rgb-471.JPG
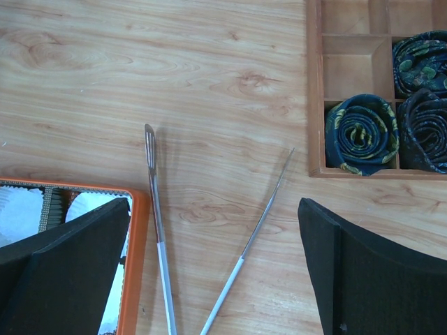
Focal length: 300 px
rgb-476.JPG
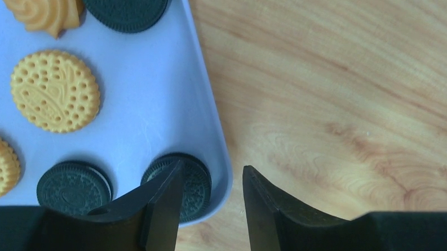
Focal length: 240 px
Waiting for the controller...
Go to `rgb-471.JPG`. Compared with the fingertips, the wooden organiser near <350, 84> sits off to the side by 17.4 cm to the right.
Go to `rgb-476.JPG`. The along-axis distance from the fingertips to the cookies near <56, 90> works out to 2.6 cm.
